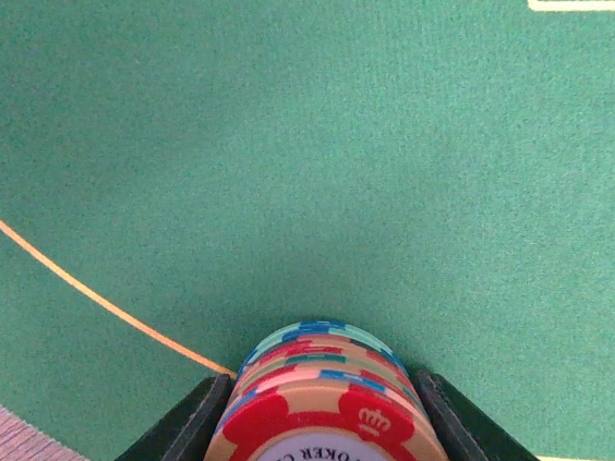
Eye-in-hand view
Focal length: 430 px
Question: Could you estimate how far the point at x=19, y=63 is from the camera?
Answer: About 3.6 inches

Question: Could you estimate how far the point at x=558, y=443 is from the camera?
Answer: About 3.6 inches

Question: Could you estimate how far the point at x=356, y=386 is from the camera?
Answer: About 2.6 inches

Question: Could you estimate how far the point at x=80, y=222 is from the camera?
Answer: About 3.8 inches

